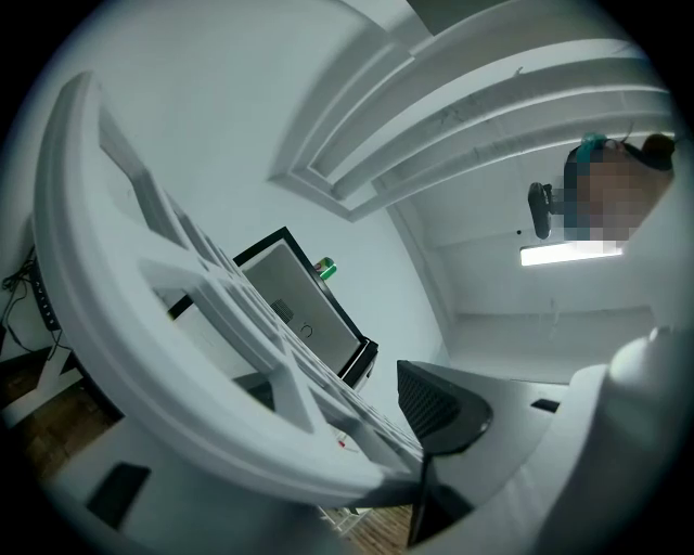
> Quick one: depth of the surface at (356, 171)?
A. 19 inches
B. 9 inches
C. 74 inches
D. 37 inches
D
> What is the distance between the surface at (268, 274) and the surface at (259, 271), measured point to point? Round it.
1 inch
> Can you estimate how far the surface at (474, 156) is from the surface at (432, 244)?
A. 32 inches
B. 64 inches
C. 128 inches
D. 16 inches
B
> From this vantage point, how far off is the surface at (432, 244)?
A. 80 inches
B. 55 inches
A
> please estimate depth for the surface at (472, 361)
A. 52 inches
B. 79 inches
B
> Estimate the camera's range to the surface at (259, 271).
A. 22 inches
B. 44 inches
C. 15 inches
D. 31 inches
C
